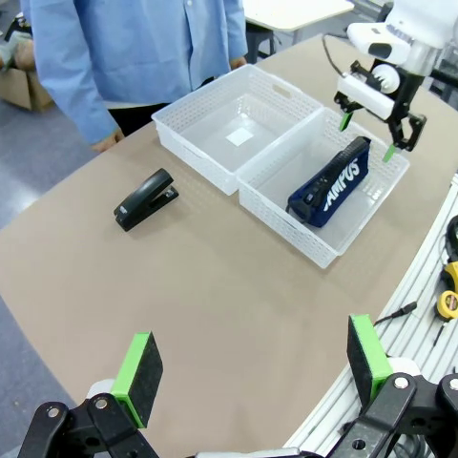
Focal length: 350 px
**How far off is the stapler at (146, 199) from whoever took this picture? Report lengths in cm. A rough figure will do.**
Roughly 56 centimetres from the viewpoint.

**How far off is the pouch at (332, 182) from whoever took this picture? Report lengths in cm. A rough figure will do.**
Roughly 56 centimetres from the viewpoint.

